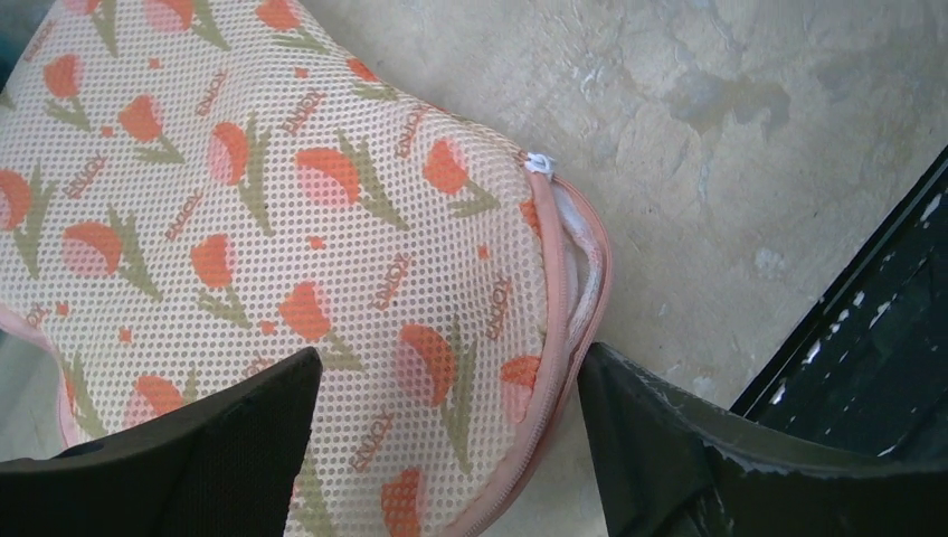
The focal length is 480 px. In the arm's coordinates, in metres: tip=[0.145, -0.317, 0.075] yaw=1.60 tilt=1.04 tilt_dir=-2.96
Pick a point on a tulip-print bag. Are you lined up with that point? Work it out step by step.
Tulip-print bag: pixel (258, 212)
Where the gripper would land if lowered straight down: (469, 355)
Error right in the picture ≈ -0.082 m
Error up in the picture ≈ 0.054 m
Picture right, in the arm's axes = (cos(yaw), sin(yaw)) = (cos(1.60), sin(1.60)) = (-0.029, 1.000)
Picture up, in the arm's axes = (-sin(yaw), cos(yaw)) = (-1.000, -0.029)
Move = error right × picture right + error up × picture up = -0.082 × (-0.029, 1.000) + 0.054 × (-1.000, -0.029) = (-0.052, -0.084) m
Goal = tip + move = (0.145, -0.317) + (-0.052, -0.084) = (0.093, -0.401) m
Length of the move = √((-0.052)² + (-0.084)²) = 0.099 m
Lined up (within 0.02 m)? 0.099 ≥ 0.02, so no
